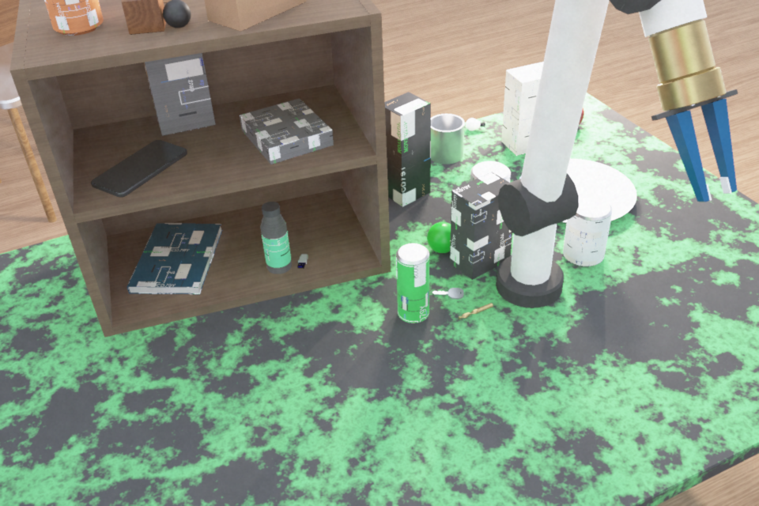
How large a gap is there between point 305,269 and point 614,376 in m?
0.558

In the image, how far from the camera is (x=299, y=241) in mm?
1479

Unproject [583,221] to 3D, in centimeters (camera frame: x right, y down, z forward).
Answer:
(35.2, -5.4, 135.4)

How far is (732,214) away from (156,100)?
108.8cm

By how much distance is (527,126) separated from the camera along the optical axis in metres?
1.683

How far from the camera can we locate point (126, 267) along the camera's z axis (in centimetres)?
143.6

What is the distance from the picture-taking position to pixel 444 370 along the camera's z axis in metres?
1.232

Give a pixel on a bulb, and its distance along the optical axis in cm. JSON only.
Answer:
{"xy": [474, 124], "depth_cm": 179.1}

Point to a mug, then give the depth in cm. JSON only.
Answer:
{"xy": [447, 138], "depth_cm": 166.4}

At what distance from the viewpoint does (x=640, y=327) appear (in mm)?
1290

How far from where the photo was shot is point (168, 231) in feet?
4.893

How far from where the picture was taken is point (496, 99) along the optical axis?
10.700ft

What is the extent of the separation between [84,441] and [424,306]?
21.98 inches

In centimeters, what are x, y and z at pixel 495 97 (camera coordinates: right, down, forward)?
(48.2, -64.6, 327.3)

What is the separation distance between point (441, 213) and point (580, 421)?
552 mm

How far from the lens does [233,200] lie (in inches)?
61.15

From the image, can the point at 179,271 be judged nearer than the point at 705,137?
Yes

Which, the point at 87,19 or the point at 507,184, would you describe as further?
the point at 507,184

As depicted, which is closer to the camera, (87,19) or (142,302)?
(87,19)
